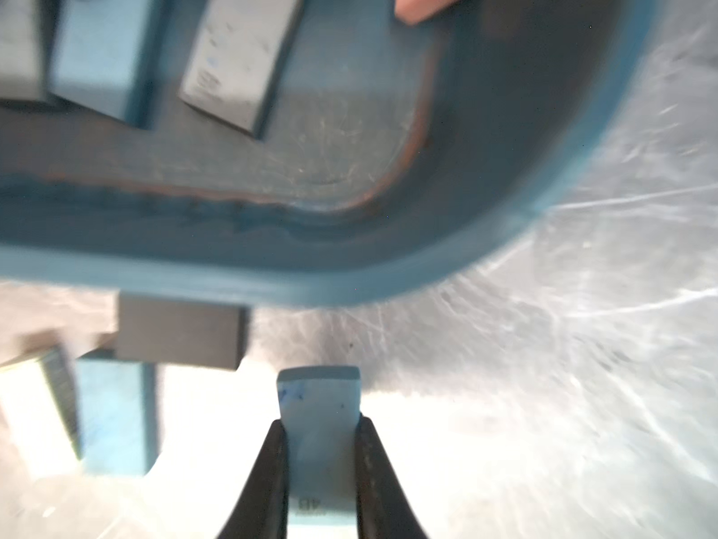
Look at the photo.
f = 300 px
From the viewpoint of this photo, the pale blue eraser seen at [317, 396] is 0.09 m away.
Depth-wise, of the spot at pixel [651, 426] and the spot at pixel [181, 349], the nearer is the spot at pixel [181, 349].
Looking through the camera, the spot at pixel [669, 345] is about 0.13 m away.
